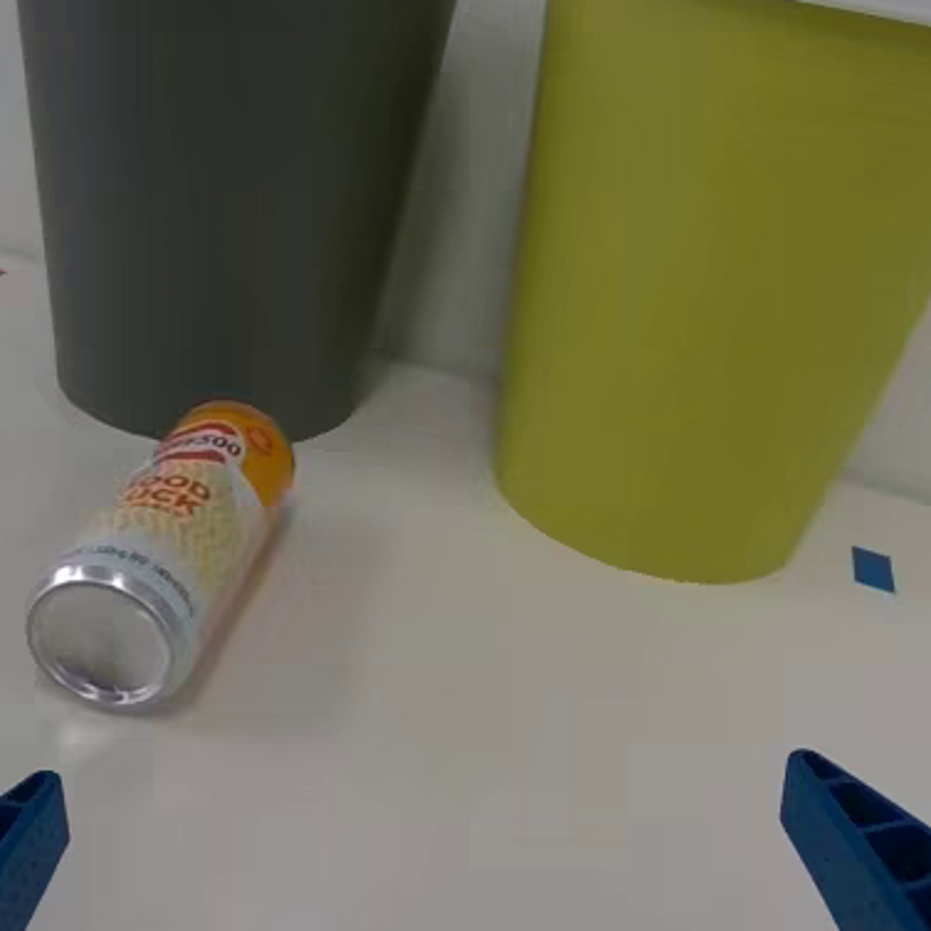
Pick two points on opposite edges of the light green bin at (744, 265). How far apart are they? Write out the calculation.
Physical size ≈ 23.0 cm
Edges: (695, 582), (794, 0)
Apparent size = √((794 - 695)² + (582 - 0)²) = 590 px
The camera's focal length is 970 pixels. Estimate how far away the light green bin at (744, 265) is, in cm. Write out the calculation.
Depth = focal length × physical size / apparent size = 970 × 23.0 / 590 = 37.8 cm
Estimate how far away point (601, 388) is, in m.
0.397
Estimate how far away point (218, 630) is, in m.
0.346
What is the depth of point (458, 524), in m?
0.440
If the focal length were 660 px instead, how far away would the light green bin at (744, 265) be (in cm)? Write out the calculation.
Depth = focal length × physical size / apparent size = 660 × 23.0 / 590 = 25.7 cm
